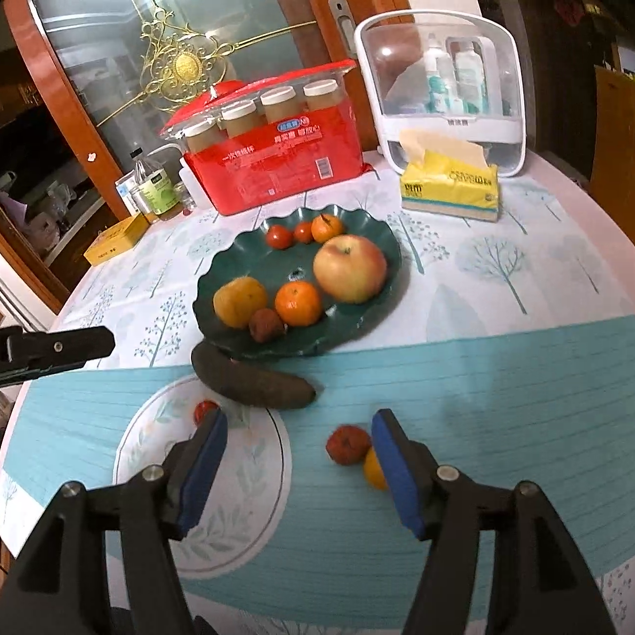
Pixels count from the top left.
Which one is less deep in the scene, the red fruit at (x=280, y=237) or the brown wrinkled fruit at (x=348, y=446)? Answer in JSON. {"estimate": "brown wrinkled fruit"}
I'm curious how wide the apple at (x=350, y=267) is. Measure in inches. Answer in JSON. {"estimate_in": 2.6}
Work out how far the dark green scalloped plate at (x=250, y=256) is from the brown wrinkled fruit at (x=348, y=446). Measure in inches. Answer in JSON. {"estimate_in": 11.4}
